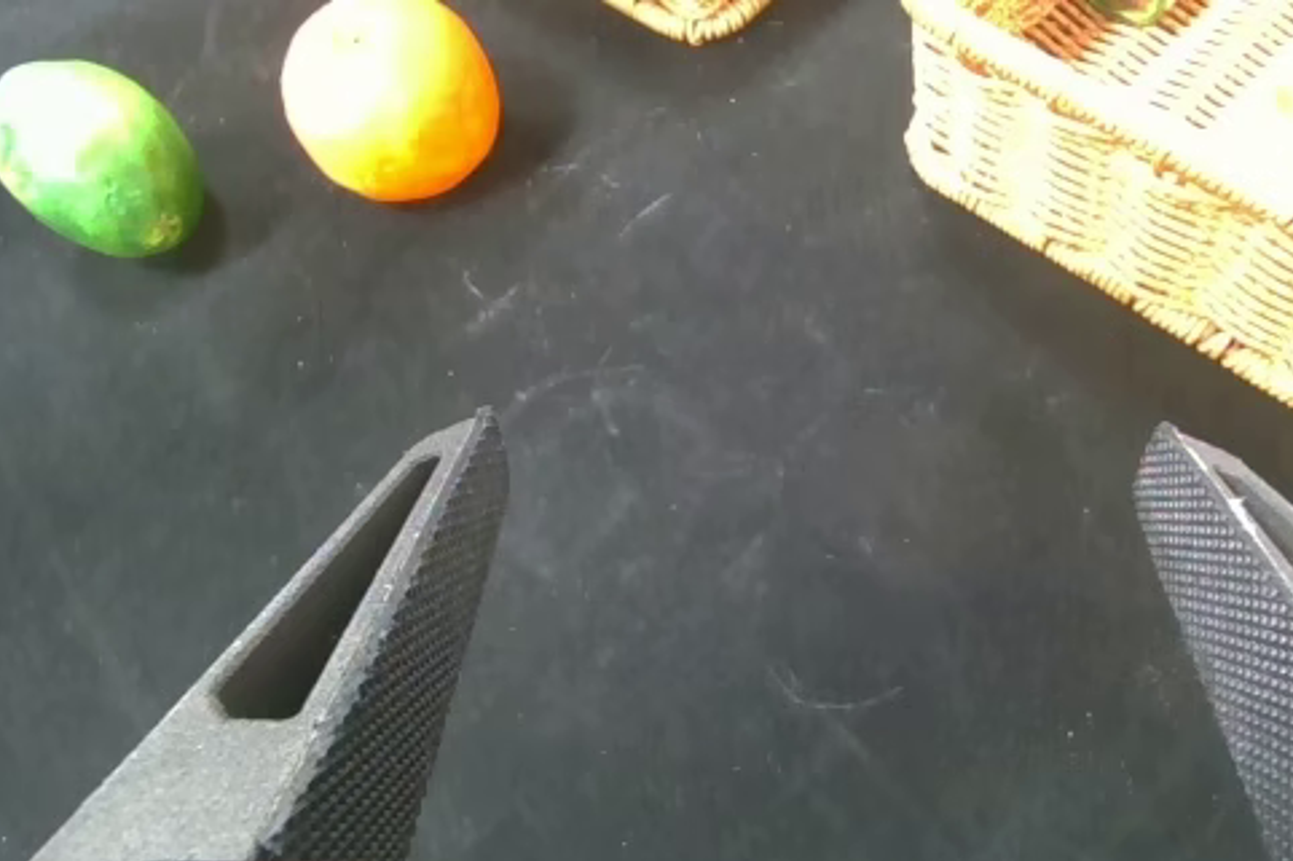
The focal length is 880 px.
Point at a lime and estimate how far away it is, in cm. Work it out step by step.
Pixel: (89, 162)
Edges: (43, 224), (145, 89)
Size in pixels = sqrt((145 - 43)^2 + (224 - 89)^2) = 169 px
Actual size ≈ 6.3 cm
Distance from the camera = focal length * actual size / size in pixels = 880 * 6.3 / 169 = 32.8 cm
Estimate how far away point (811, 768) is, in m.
0.24
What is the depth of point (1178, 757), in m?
0.22
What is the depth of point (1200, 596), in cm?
10.9
